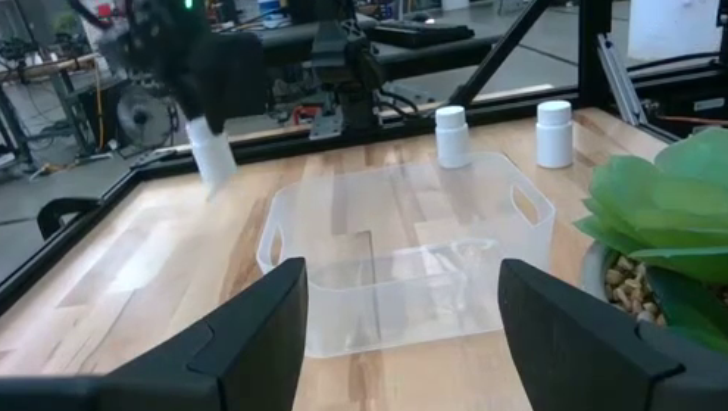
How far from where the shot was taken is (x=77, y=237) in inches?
25.13

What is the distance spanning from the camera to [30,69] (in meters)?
3.569

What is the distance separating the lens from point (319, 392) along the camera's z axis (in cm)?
32.3

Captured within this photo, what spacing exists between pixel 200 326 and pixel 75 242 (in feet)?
2.186

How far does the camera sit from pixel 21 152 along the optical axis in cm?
376.7

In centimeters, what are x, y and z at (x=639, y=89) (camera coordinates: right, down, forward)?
(49.6, -21.0, 85.1)

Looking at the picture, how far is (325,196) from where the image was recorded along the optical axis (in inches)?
20.59

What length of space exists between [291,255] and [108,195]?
419 millimetres

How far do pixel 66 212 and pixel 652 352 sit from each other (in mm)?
785

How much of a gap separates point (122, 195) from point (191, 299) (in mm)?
381

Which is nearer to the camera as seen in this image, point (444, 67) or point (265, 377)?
point (265, 377)

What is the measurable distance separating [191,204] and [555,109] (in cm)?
52.2

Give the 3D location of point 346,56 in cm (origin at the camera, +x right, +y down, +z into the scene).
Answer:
(-2.6, -21.8, 69.3)

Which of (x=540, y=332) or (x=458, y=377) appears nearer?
(x=540, y=332)

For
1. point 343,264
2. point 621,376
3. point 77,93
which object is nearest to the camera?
point 621,376

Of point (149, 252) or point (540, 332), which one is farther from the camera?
point (149, 252)

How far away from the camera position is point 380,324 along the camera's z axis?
1.164 feet

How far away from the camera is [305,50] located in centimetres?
71.2

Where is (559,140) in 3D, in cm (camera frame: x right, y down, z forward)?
(26.0, -8.6, 63.2)

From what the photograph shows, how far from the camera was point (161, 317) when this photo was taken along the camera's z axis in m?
0.447

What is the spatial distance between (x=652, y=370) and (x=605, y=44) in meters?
0.877

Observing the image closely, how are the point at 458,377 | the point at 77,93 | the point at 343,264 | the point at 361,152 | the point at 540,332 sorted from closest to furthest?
the point at 540,332
the point at 458,377
the point at 343,264
the point at 361,152
the point at 77,93

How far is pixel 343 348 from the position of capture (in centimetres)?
35.4
